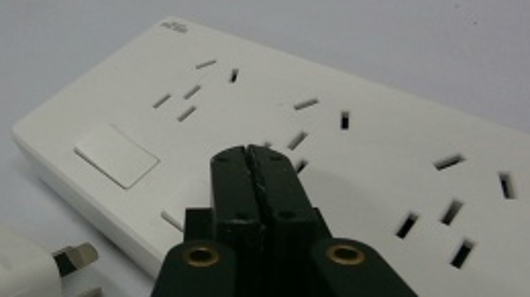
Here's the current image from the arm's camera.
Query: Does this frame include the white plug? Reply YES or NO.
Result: YES.
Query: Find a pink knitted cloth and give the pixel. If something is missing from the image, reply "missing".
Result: missing
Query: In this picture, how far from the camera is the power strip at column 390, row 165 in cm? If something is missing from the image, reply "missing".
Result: Somewhere near 11.6 cm.
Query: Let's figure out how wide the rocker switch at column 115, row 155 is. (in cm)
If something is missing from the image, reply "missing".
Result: roughly 1.5 cm
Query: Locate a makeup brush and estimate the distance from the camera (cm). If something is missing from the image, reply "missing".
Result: missing
